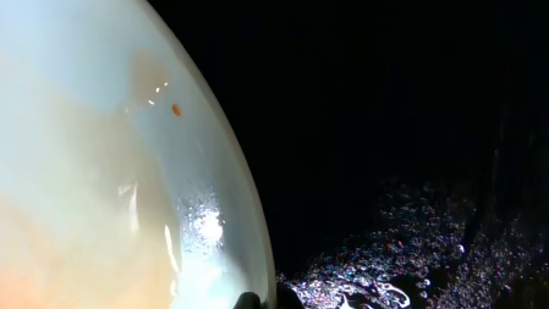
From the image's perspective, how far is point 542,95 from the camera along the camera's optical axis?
0.290 feet

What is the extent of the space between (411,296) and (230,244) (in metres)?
0.049

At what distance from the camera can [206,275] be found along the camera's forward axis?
0.103 metres

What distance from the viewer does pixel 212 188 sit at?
98 millimetres

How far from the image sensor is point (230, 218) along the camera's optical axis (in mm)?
99

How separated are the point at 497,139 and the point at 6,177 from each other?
0.405 feet

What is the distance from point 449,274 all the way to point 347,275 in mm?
25

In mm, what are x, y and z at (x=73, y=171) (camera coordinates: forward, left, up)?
(101, 52, -4)

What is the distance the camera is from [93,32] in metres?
0.092

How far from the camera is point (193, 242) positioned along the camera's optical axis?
0.101m

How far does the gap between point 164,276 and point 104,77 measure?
0.177 feet

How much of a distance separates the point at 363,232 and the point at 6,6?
0.334ft

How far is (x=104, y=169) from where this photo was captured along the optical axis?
3.92 inches

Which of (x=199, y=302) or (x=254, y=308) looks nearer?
(x=254, y=308)

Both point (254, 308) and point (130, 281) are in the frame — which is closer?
point (254, 308)

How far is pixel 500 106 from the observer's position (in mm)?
90

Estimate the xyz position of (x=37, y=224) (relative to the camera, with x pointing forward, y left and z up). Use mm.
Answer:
(107, 66, -19)

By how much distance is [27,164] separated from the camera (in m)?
0.102

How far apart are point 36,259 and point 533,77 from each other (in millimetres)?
135

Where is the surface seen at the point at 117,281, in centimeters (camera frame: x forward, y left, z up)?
(10.8, 4.4, -3.6)
